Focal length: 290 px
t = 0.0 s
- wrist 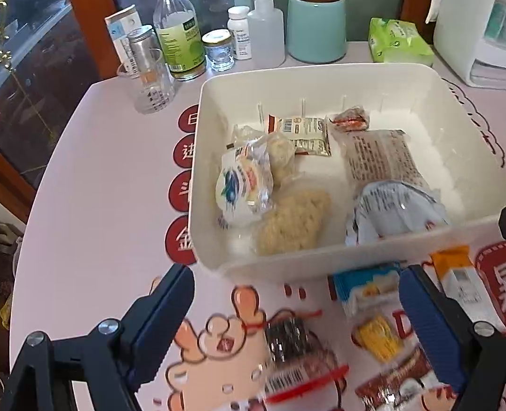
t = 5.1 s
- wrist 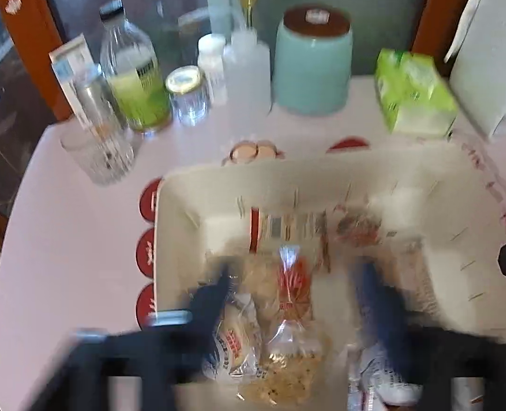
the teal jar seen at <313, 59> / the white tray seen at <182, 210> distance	23.3 centimeters
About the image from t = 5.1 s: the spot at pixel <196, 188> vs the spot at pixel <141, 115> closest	the spot at pixel <196, 188>
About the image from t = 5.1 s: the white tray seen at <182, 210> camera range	28.6 centimeters
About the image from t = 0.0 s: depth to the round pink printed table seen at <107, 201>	37.4 centimeters
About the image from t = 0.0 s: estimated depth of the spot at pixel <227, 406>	23.0 centimeters
